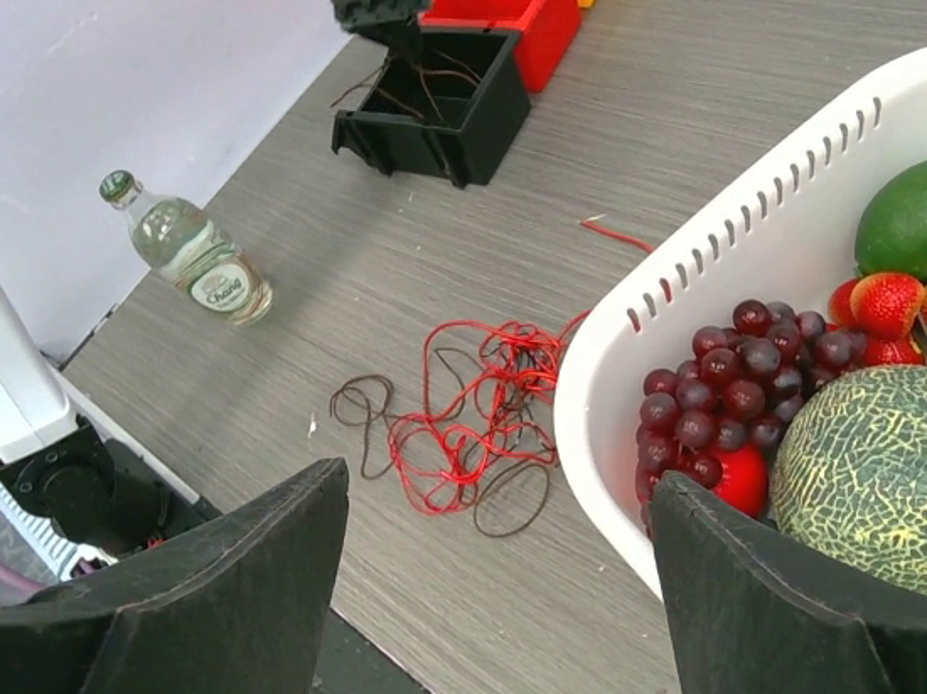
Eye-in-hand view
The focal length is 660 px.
Would it be wrong to say the gripper is to the right of the netted melon in the wrist camera image?
yes

For a narrow frame that holds only half the photo, right or left, which half should go in so the netted melon is excluded?
left

